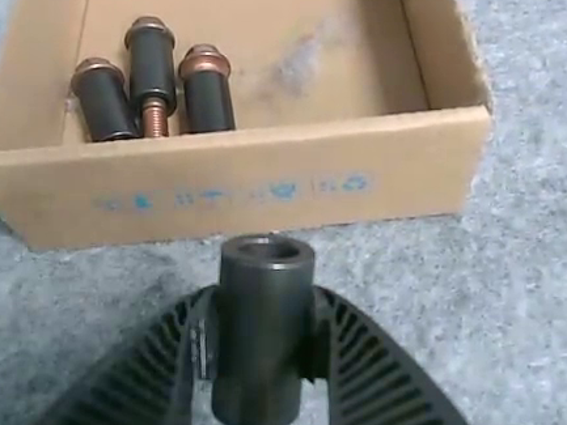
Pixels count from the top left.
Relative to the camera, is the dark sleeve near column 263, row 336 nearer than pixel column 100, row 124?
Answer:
Yes
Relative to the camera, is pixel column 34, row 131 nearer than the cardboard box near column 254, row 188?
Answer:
No
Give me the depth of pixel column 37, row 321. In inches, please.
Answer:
7.7
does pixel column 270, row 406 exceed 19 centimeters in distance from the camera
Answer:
No
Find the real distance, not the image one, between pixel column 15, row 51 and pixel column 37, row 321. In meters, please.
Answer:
0.092
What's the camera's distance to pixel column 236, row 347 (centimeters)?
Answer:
12.0
